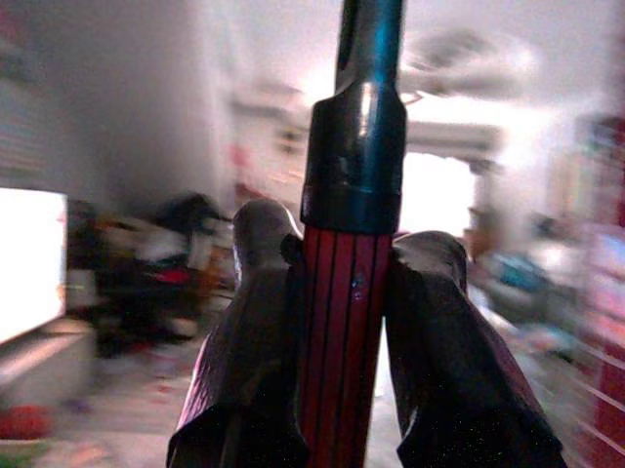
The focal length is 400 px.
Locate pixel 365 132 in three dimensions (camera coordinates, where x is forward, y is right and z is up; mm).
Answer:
(83, 11, 21)

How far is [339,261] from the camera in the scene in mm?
84

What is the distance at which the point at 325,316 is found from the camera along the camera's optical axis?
8.4cm

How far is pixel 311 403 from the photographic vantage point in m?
0.087

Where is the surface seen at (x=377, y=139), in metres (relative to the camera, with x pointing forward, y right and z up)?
(0.082, 0.013, 0.019)

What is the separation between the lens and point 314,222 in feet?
0.288

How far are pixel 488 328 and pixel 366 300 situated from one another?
0.026 m

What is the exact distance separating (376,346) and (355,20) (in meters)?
0.072

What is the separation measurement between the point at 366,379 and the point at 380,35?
7.7cm

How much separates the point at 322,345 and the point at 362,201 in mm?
32

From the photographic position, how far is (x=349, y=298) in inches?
3.36

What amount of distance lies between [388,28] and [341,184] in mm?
32

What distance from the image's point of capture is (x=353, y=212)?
0.085 metres

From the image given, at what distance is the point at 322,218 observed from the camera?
8.8 centimetres

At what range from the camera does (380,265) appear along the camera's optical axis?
3.51 inches

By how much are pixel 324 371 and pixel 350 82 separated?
0.062 meters

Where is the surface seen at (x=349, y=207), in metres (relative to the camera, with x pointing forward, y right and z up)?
(0.086, 0.007, 0.005)

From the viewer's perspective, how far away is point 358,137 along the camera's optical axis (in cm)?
8.3
